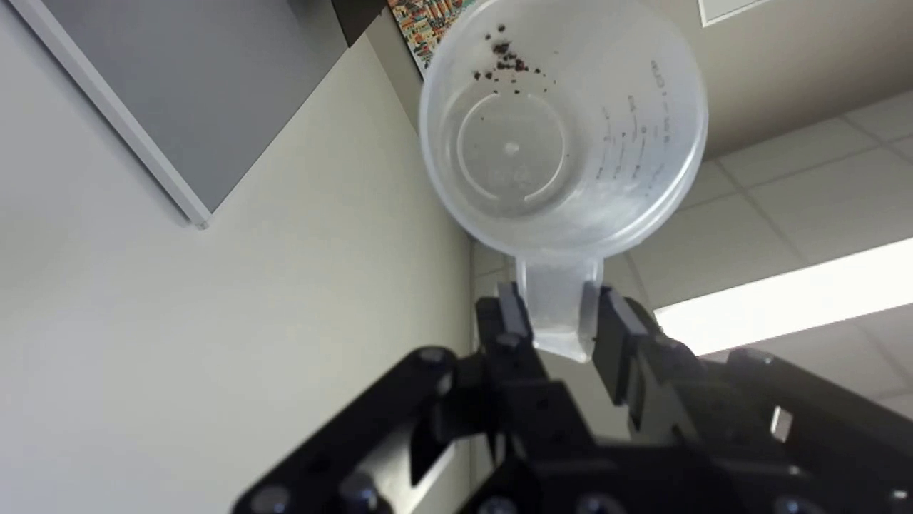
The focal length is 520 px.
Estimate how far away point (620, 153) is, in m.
0.18
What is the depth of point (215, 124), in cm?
103.6
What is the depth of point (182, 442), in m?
0.78
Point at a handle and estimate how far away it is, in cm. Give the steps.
Location: (560, 289)
Endpoints: (558, 354), (559, 265)
Size in the image = sqrt((559 - 558)^2 + (354 - 265)^2) = 89 px
Real size ≈ 3.1 cm
Depth = focal length * real size / size in the image = 520 * 3.1 / 89 = 18.1 cm
